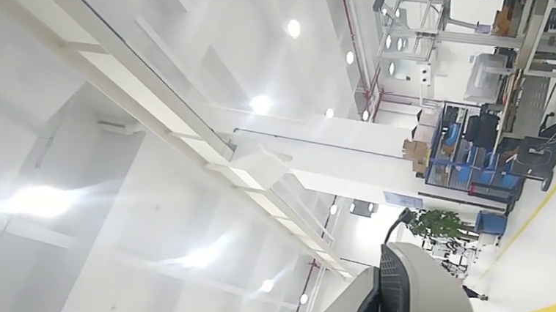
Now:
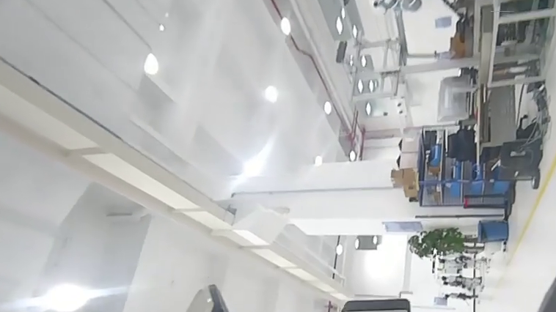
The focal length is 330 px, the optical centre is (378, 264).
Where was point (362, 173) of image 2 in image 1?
[373, 137]
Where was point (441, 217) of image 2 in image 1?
[444, 199]
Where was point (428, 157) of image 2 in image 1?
[444, 134]
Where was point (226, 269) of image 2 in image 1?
[215, 206]
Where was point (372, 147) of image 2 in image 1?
[388, 111]
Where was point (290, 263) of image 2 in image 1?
[282, 213]
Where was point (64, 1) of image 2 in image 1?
out of view
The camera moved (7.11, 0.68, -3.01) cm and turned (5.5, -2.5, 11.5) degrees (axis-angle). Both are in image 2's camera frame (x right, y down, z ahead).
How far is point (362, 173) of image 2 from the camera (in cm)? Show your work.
In image 1: (373, 137)
Lens distortion: small
Corrected for the turn = (373, 137) rotated by (-5.5, 2.5, -11.5) degrees = (366, 174)
Parallax in x = 366 - 362 = 4 px, too small to triangulate
Depth ≈ 567.7 cm
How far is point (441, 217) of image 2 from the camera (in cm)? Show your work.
In image 1: (444, 199)
Lens distortion: small
Corrected for the turn = (444, 199) rotated by (-5.5, 2.5, -11.5) degrees = (447, 218)
Parallax in x = 447 - 441 = 6 px, too small to triangulate
Depth ≈ 549.8 cm
